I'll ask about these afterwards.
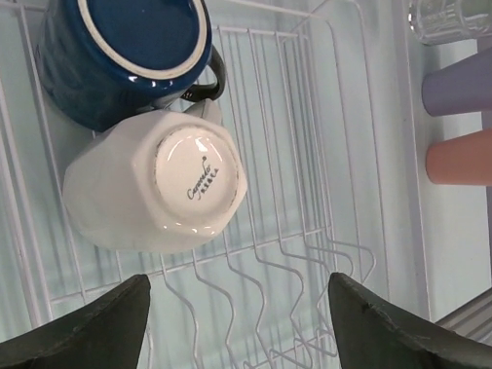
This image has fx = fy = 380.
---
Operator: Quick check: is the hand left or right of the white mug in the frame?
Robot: right
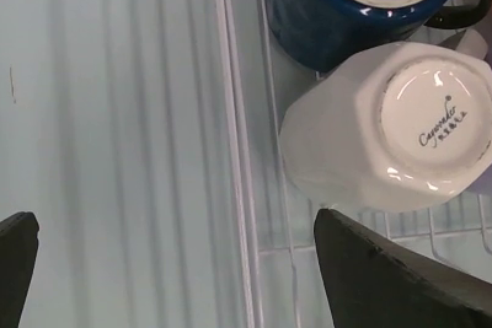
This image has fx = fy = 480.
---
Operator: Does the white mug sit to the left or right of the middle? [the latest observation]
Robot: right
